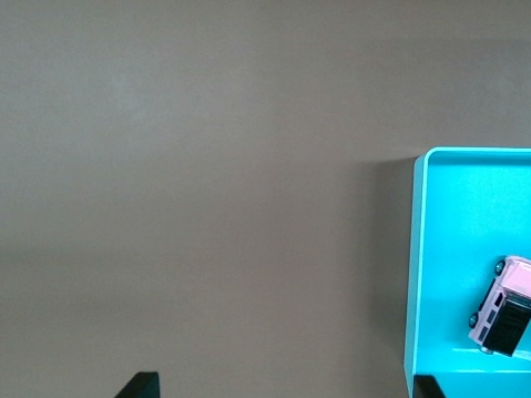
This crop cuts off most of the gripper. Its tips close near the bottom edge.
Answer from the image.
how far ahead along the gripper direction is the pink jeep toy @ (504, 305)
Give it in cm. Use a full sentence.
Looking down the gripper's axis, the fingertips are behind the pink jeep toy @ (504, 305) by 32.7 centimetres.
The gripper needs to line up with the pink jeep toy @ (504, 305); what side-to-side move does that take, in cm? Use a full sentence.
The lateral offset of the pink jeep toy @ (504, 305) from the gripper fingertips is 23.2 centimetres to the right.
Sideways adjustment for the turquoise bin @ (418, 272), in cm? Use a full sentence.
I need to move sideways to line up with the turquoise bin @ (418, 272), and the move is 12.1 centimetres to the right.
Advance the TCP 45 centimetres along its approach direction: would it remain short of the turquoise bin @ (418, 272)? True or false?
False
